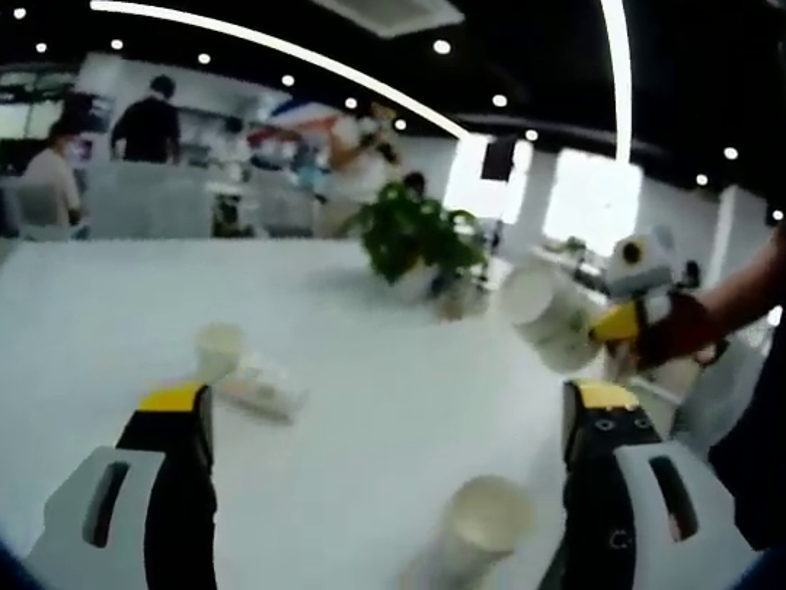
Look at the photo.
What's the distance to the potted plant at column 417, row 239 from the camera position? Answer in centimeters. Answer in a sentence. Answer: The distance from the camera to the potted plant at column 417, row 239 is 74 centimeters.
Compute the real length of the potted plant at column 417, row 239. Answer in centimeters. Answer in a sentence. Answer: Based on the photo, the length of the potted plant at column 417, row 239 is estimated at 34 centimeters.
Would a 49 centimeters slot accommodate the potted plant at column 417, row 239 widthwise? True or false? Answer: true
